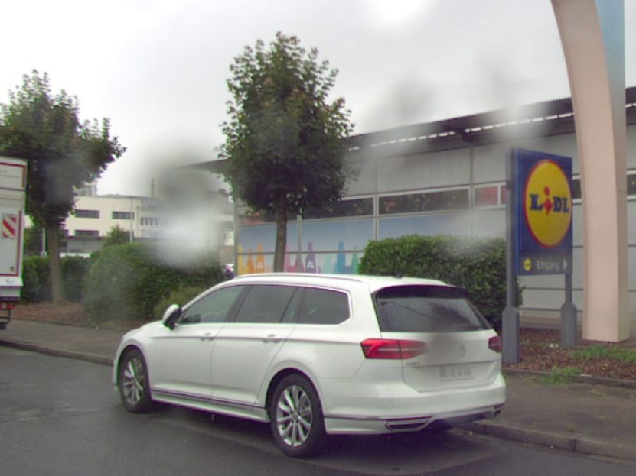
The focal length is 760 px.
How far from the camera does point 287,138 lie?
53.0ft

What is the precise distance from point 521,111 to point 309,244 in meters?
10.0

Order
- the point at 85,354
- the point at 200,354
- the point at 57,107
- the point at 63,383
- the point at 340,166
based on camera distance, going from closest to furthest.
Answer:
the point at 200,354 → the point at 63,383 → the point at 85,354 → the point at 340,166 → the point at 57,107

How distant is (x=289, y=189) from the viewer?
56.3ft

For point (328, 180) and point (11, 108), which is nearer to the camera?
point (328, 180)

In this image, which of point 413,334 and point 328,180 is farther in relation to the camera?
point 328,180

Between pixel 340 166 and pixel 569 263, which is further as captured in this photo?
pixel 340 166

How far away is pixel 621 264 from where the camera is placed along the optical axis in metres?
11.7

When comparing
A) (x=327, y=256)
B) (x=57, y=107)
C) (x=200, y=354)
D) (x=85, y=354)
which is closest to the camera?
(x=200, y=354)

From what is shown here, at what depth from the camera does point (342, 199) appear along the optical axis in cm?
1757

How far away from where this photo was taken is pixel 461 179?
20.3m

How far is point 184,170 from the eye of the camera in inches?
1133

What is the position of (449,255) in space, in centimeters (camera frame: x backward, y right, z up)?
(-1297, 229, -29)

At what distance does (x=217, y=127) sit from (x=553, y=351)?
9283 mm

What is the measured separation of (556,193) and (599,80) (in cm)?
240

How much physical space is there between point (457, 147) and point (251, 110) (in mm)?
6184

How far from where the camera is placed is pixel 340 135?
56.5 feet

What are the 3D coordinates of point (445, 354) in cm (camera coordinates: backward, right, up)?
(-579, 99, -88)

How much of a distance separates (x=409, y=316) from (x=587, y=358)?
208 inches

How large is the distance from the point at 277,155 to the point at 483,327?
10.4 meters

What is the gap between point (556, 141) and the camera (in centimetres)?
1800

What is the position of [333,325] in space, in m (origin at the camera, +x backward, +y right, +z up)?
(-6.03, 0.14, -0.67)

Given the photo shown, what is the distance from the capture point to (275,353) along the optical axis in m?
6.40
